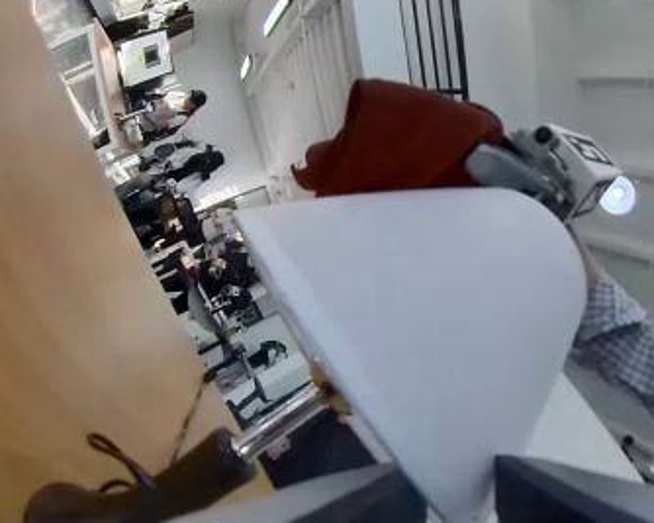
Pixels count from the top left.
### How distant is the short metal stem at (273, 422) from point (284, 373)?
278 centimeters

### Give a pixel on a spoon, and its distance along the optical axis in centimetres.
Not found

